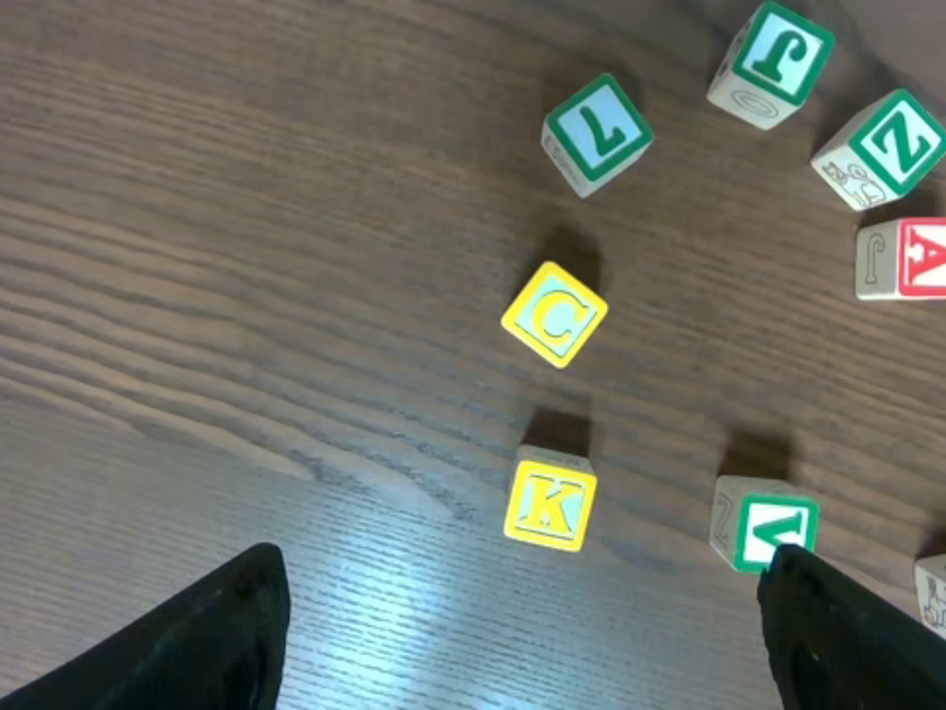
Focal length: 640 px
**need width of the yellow cube at (556, 314)
A rough figure will do.**
0.03 m

**what is distance of the yellow cube at (556, 314) to the camera
A) 0.06 m
B) 0.15 m
C) 0.24 m
D) 0.10 m**
C

